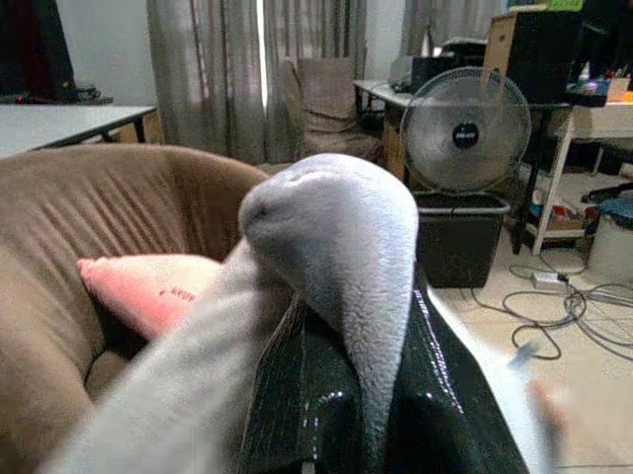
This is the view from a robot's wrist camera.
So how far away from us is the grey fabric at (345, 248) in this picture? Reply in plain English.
Looks like 0.065m.

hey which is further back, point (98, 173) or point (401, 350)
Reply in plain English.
Point (98, 173).

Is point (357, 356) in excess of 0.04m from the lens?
Yes.

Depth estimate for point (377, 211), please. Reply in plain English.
Its depth is about 0.067m.

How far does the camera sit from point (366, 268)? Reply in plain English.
Point (366, 268) sits about 0.064m away.

